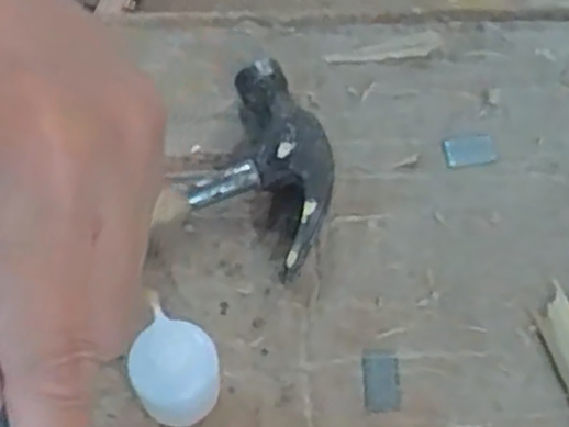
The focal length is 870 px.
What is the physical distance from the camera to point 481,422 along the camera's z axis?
0.370 metres

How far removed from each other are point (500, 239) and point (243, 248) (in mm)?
119

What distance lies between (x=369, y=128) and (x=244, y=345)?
0.125 metres

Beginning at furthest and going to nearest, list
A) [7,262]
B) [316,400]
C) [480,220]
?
1. [480,220]
2. [316,400]
3. [7,262]

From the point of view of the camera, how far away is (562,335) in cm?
38.3

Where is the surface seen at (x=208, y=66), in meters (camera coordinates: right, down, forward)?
(-0.037, -0.072, 0.430)

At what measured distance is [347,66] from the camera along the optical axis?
439mm

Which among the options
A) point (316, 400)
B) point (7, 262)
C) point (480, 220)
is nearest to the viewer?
point (7, 262)

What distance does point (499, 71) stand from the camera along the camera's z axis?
439 mm

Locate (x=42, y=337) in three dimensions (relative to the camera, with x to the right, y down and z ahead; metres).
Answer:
(-0.047, 0.024, 0.168)

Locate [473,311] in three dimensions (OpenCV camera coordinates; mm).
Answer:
(85, 44, 389)

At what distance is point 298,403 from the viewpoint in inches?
14.53

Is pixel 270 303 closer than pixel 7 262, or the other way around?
pixel 7 262

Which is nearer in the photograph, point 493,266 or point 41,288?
point 41,288

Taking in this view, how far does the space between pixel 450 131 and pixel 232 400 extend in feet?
0.552

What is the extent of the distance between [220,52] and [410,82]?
0.312ft

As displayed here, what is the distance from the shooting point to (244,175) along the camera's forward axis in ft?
1.286

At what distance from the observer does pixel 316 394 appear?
14.59 inches

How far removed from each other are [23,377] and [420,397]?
9.33 inches

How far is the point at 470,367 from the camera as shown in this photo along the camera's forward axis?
1.247 feet

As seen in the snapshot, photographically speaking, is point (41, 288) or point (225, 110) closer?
point (41, 288)

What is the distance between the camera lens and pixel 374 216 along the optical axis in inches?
16.01

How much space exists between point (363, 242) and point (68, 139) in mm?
248
